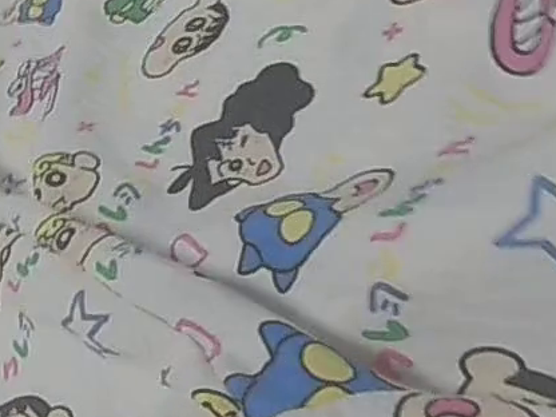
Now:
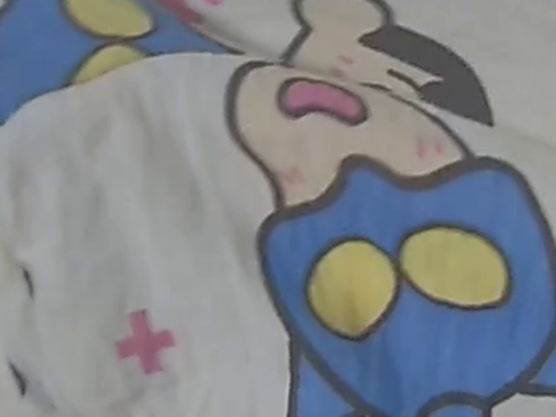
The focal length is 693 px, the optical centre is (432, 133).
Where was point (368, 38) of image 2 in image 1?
[509, 379]
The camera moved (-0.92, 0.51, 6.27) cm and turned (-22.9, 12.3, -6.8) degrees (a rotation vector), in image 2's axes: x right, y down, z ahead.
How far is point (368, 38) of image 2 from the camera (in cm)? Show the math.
In image 1: (509, 379)
Lens distortion: too large to triangulate
Depth ≈ 9.6 cm
